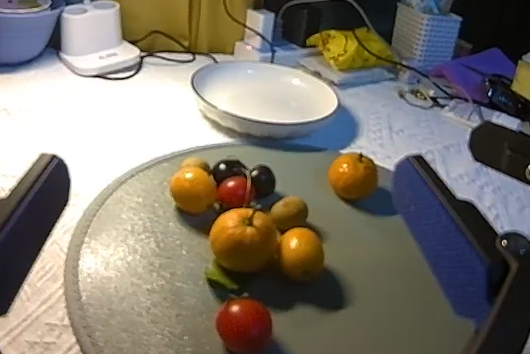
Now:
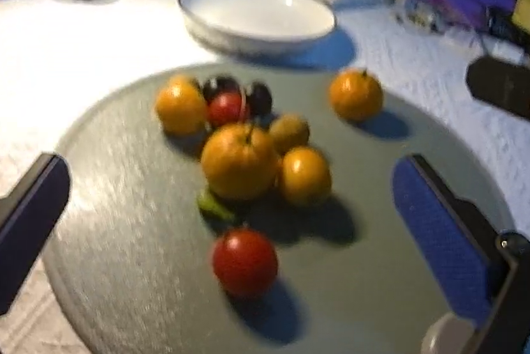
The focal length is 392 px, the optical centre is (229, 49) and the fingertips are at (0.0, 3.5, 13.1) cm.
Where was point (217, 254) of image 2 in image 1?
[220, 318]
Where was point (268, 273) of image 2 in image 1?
[264, 334]
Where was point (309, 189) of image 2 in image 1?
[303, 263]
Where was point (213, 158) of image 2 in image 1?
[220, 235]
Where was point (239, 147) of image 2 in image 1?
[243, 227]
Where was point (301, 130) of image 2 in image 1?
[301, 210]
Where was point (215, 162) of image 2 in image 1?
[222, 239]
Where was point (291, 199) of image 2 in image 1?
[287, 272]
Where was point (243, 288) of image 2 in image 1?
[243, 346]
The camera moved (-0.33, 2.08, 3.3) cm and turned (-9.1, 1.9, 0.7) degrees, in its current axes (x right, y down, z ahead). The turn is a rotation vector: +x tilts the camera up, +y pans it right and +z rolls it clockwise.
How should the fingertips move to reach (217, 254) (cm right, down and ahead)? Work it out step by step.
Same point in image 1: (220, 318)
Lens distortion: too large to triangulate
Depth ≈ 15.5 cm
Right of the camera ≈ -0.5 cm
Down from the camera ≈ 9.0 cm
From the fingertips = (right, down, depth) − fingertips = (-0.5, 9.0, 15.5) − (0.0, 3.5, 13.1) = (-0.5, 5.5, 2.4) cm
Between the fingers? no
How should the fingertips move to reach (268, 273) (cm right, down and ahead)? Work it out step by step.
Same point in image 1: (264, 334)
Lens distortion: too large to triangulate
Depth ≈ 14.8 cm
Right of the camera ≈ 1.7 cm
Down from the camera ≈ 9.6 cm
From the fingertips = (right, down, depth) − fingertips = (1.7, 9.6, 14.8) − (0.0, 3.5, 13.1) = (1.7, 6.1, 1.7) cm
Between the fingers? no
